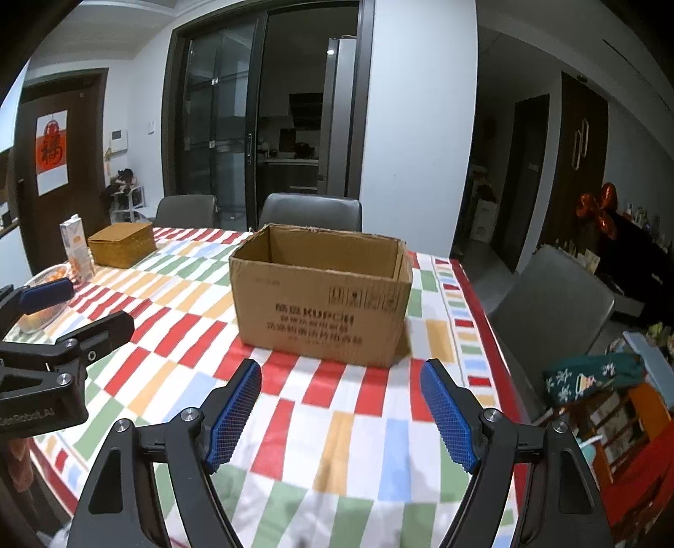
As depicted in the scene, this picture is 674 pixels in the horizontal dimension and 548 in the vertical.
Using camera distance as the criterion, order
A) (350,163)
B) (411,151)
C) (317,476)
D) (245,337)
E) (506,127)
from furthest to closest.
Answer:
(506,127), (350,163), (411,151), (245,337), (317,476)

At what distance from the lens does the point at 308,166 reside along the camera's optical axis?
10.604ft

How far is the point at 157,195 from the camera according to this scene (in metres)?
1.671

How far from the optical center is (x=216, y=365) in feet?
1.140

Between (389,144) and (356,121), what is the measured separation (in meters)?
0.227

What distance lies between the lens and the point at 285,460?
0.786ft

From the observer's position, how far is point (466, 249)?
115.33 inches

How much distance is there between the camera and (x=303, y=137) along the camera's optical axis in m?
3.341

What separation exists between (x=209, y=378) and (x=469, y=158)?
4.966 feet

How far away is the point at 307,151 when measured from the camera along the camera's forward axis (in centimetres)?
341.0

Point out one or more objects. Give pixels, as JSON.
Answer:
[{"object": "door poster", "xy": [52, 152]}]

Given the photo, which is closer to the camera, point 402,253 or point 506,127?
point 402,253

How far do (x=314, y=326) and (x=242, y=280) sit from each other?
0.113 m

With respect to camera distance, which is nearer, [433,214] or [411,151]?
[411,151]

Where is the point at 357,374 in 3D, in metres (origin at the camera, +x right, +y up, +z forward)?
(0.024, -0.121, 0.358)

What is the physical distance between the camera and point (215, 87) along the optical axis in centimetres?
127.1

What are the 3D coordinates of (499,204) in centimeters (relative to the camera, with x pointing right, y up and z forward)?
(215.4, 116.6, 291.9)

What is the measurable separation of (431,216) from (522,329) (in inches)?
36.63
